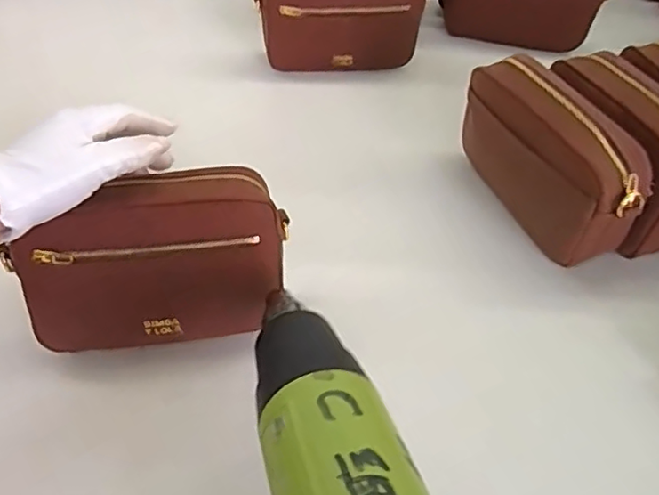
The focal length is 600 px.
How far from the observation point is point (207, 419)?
435mm

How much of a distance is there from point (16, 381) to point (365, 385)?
287mm

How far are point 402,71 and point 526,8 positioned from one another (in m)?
0.18

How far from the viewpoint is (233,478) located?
1.336ft

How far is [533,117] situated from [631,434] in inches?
10.42

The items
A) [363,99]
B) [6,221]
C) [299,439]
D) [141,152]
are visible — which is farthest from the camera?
[363,99]

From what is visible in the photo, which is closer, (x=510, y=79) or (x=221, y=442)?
(x=221, y=442)

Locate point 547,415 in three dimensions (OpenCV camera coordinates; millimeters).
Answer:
(165, 128, 467)

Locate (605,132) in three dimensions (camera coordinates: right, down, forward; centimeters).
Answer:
(22.3, -9.3, 50.0)

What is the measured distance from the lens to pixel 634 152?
19.08 inches

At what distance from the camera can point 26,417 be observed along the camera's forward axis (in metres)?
0.42

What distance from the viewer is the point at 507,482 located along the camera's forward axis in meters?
0.42

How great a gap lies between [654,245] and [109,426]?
47.9cm

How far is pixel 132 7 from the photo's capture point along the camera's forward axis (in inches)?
32.44

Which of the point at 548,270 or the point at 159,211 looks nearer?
the point at 159,211

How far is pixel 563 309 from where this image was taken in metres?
0.53

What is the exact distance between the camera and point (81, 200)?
1.258 feet

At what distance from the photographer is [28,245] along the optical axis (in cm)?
39.5

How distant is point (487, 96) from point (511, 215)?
0.12 metres

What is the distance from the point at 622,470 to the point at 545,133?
0.27 m

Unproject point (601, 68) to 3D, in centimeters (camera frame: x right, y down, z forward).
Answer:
(24.2, -16.0, 55.2)

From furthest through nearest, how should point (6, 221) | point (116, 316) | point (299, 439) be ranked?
1. point (116, 316)
2. point (6, 221)
3. point (299, 439)

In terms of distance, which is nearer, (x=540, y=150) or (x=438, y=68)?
(x=540, y=150)
